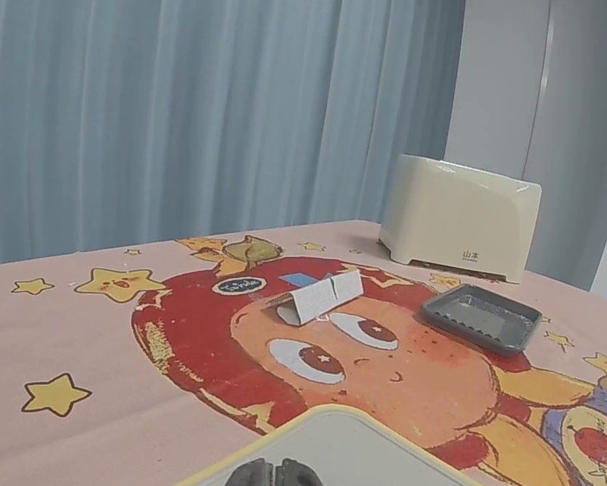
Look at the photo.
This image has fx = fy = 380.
The distance between the camera and the spot at pixel column 199, row 147 comes out to 43 inches.
A straight line from the spot at pixel column 525, row 85 to the spot at pixel column 165, row 314 would be 113 inches long.
The spot at pixel column 445, row 419 sits 9 inches from the camera.
Of the spot at pixel column 165, row 314 and the spot at pixel column 525, row 85, the one with the larger depth is the spot at pixel column 525, row 85.
